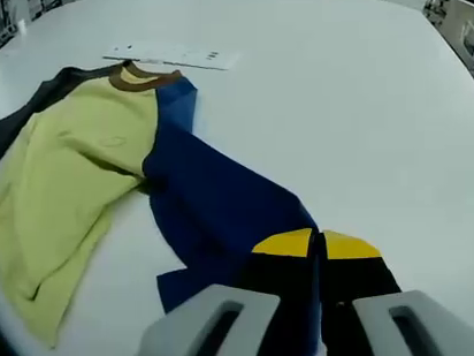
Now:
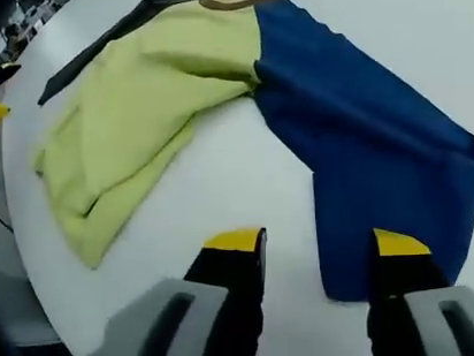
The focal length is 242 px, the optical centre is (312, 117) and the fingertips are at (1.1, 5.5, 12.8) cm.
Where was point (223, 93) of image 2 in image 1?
[122, 187]
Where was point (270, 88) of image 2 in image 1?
[158, 186]
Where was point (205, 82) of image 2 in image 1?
[108, 174]
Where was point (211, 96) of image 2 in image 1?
[114, 189]
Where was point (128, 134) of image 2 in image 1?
[53, 221]
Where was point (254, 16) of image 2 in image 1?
[155, 101]
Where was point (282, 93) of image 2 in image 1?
[167, 194]
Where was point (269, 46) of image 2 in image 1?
[162, 139]
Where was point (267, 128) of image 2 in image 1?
[157, 228]
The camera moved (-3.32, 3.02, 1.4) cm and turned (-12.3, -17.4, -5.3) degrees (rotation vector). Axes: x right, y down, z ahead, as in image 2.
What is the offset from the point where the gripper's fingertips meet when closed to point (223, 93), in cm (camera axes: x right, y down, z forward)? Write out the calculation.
Match in image 1: (122, 187)
Lens distortion: too large to triangulate
Depth ~ 19.4 cm
Right of the camera ~ -7.5 cm
Down from the camera ~ -2.0 cm
Offset = (right, down, depth) - fingertips = (-7.5, -2.0, 19.4) - (1.1, 5.5, 12.8) = (-8.6, -7.5, 6.6) cm
Between the fingers? no
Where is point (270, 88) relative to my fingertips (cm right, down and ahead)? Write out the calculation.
Match in image 1: (158, 186)
Lens distortion: too large to triangulate
Depth ~ 18.9 cm
Right of the camera = (x - centre x) * depth / focal length = (270 - 312) * 18.9 / 242 = -3.3 cm
Down from the camera = (y - centre y) * depth / focal length = (88 - 117) * 18.9 / 242 = -2.3 cm
Offset = (right, down, depth) - fingertips = (-3.3, -2.3, 18.9) - (1.1, 5.5, 12.8) = (-4.4, -7.8, 6.1) cm
Between the fingers? no
